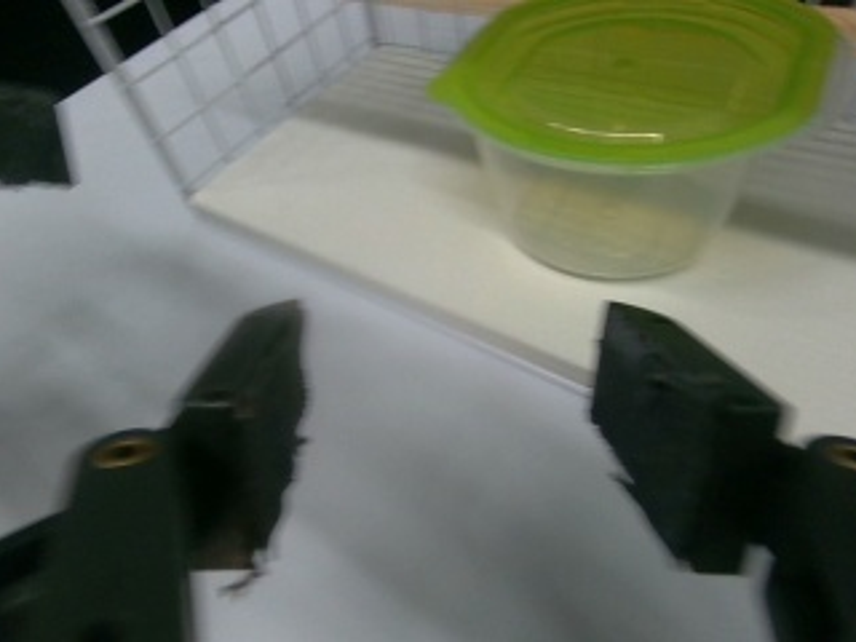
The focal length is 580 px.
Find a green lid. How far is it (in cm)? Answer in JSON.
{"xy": [643, 86], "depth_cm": 16.8}
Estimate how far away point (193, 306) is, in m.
0.250
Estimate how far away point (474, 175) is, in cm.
24.9
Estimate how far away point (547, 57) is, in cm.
18.7
